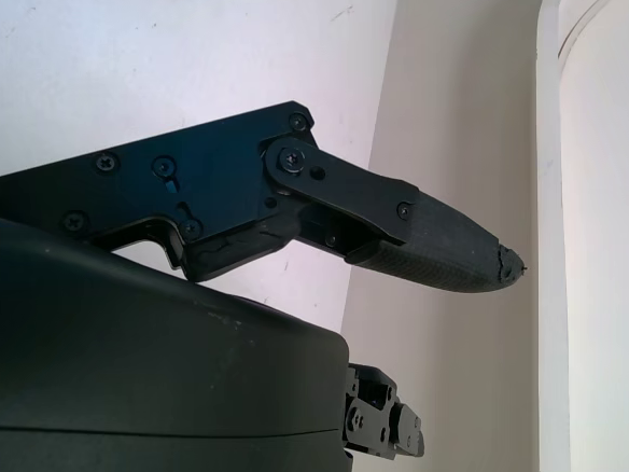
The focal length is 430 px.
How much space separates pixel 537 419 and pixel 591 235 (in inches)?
12.64

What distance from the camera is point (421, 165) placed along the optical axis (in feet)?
2.400

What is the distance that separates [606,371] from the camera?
596 millimetres

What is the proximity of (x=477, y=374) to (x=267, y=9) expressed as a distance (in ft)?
1.727

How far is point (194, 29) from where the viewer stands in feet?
0.963

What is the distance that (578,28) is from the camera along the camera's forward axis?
764 millimetres

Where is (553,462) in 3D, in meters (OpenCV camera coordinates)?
(0.274, 0.260, 0.482)

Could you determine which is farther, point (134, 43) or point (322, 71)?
point (322, 71)

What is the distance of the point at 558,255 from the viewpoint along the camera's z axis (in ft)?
1.810

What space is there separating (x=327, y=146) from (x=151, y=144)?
44.1 cm

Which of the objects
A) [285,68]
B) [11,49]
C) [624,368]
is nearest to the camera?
[11,49]

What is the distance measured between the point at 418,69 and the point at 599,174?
357 mm

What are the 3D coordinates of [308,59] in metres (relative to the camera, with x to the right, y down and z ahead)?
(-0.006, -0.190, 0.453)

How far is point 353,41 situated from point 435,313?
402 mm

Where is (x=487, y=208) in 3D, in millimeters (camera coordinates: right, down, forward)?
(284, -45, 690)

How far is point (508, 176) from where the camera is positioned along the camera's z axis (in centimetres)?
70.0

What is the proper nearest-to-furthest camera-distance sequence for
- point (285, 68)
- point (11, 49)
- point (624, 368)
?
point (11, 49) → point (285, 68) → point (624, 368)

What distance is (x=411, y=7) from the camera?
79.6cm

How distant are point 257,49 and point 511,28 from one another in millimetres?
621

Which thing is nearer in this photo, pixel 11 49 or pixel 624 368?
pixel 11 49

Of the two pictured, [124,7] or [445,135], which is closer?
[124,7]

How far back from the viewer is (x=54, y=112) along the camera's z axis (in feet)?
0.674

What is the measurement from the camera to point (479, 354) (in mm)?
597
